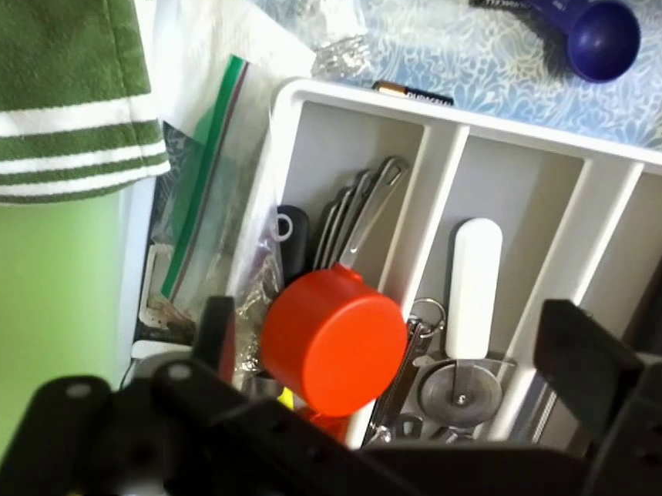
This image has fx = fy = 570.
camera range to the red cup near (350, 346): 349 millimetres
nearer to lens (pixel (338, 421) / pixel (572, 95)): Pixel (572, 95)
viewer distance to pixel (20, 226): 333 millimetres
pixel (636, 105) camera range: 378 millimetres
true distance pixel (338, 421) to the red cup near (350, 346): 110 millimetres
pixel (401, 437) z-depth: 460 millimetres
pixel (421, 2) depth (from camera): 348 millimetres
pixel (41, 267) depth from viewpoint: 346 millimetres
